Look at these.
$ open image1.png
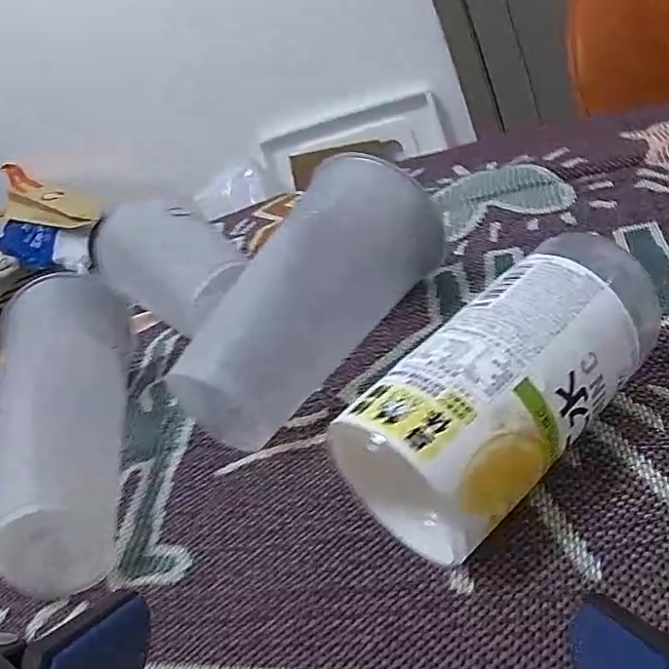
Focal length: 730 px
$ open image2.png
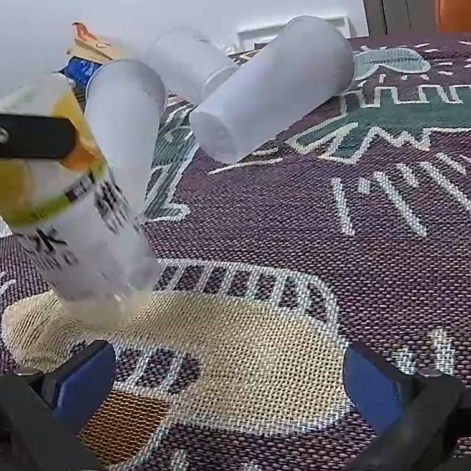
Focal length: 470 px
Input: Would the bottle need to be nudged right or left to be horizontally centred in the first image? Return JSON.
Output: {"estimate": "left"}
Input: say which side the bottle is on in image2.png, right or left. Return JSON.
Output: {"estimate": "left"}
